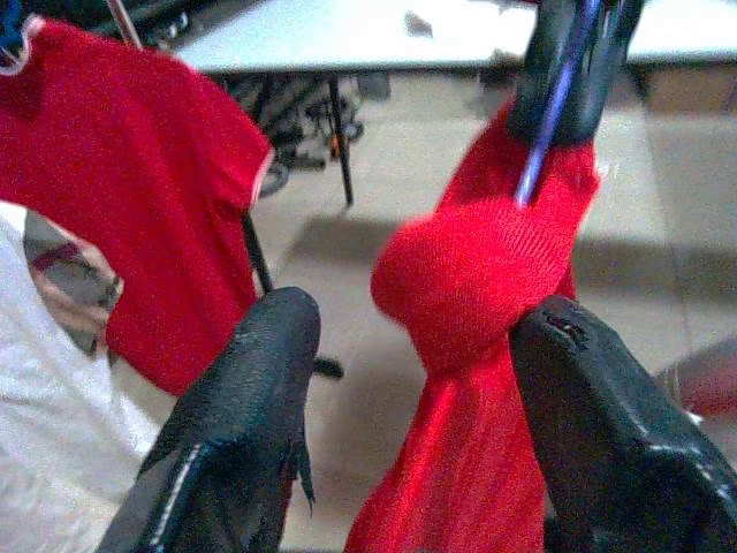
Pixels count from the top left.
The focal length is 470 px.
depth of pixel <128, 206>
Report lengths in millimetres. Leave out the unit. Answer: 677
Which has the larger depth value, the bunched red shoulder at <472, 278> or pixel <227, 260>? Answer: pixel <227, 260>
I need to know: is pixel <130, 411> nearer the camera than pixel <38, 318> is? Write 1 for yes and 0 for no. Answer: 0
